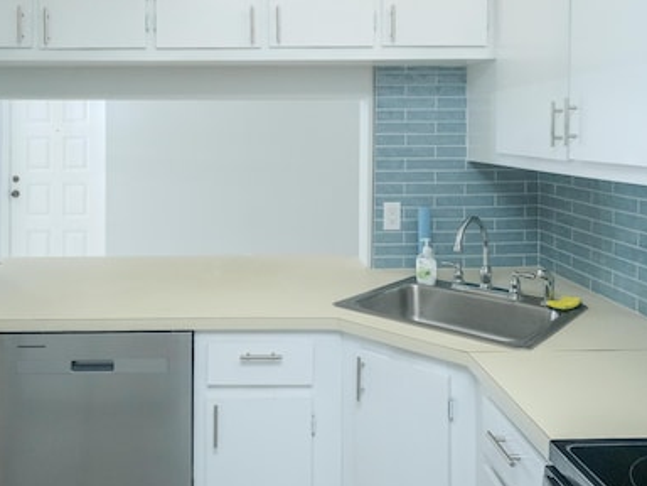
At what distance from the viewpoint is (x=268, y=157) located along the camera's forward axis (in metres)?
4.66

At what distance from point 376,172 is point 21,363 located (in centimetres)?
140

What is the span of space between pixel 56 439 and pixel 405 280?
1.23 m

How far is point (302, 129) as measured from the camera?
15.2 ft

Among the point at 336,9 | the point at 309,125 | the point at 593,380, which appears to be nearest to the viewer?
the point at 593,380

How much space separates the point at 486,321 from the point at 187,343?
0.94m

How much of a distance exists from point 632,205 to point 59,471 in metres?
1.83

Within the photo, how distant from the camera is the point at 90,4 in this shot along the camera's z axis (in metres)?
2.64

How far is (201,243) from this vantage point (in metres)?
4.73

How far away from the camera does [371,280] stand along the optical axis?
287 cm

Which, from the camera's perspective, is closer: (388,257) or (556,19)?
(556,19)

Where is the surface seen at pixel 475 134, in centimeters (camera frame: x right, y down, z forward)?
(55, -39, 291)

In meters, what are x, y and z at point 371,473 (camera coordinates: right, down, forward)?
(0.14, 0.66, 2.36)

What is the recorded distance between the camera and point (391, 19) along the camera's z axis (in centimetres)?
268

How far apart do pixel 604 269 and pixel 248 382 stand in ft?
3.78

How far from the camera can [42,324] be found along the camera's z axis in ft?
7.69

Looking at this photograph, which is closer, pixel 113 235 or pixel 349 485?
pixel 349 485

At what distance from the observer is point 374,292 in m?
2.67

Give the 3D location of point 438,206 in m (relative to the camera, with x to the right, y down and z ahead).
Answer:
(0.43, -0.14, 3.04)

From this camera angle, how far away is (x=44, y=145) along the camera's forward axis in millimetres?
5103

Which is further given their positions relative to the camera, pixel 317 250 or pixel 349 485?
pixel 317 250

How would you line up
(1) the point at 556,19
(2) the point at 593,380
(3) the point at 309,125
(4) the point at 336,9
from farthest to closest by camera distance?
(3) the point at 309,125 > (4) the point at 336,9 > (1) the point at 556,19 > (2) the point at 593,380

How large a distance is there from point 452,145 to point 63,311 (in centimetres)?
150
